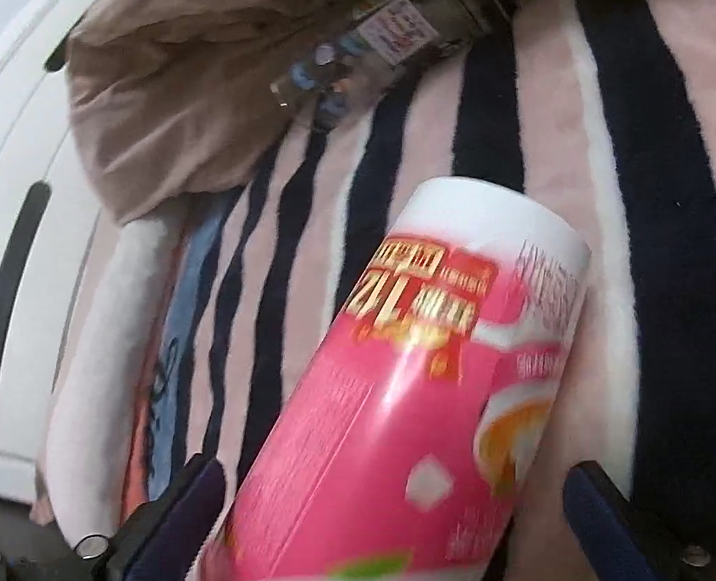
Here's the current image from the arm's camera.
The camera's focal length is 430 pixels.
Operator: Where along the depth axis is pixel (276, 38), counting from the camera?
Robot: Approximately 12.3 in
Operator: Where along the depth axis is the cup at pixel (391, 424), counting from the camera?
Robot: Approximately 3.2 in
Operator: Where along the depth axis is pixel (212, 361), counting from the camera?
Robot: Approximately 11.8 in
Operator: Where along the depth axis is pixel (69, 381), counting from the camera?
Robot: Approximately 14.5 in
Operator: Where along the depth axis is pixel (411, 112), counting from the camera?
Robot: Approximately 8.6 in
